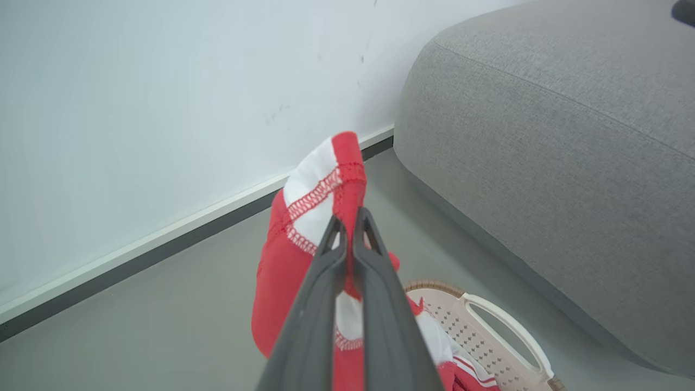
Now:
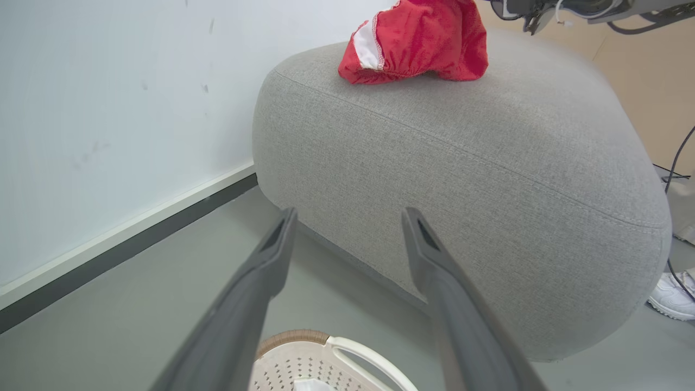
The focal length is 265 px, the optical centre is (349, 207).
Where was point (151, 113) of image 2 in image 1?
[318, 81]
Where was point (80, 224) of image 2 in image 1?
[258, 168]
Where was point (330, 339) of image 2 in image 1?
[465, 294]
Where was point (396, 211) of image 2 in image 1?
[549, 191]
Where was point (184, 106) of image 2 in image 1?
[342, 76]
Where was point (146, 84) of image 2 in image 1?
[319, 56]
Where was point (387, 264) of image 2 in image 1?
[523, 242]
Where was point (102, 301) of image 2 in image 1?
[267, 229]
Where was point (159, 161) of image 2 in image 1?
[317, 123]
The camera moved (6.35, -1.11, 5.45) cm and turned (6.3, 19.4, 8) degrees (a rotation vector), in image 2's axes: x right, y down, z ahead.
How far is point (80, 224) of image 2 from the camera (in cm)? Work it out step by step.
Match in image 1: (258, 168)
Lens distortion: too large to triangulate
Depth ≈ 39.0 cm
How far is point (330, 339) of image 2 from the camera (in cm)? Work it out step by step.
Match in image 1: (465, 294)
Lens distortion: small
With the camera's turn undone = (465, 294) rotated by (-6.3, -19.4, -8) degrees = (383, 308)
Shift in x = 383 - 330 = 53 px
Pixels from centre = 383 - 349 = 34 px
Depth = (focal length · move right - pixels from centre · move ahead) / shift = (265 · 6.35 - 34 · 5.45) / 53 = (1682.75 - 185.3) / 53 = 1497.45 / 53 = 28.3 cm
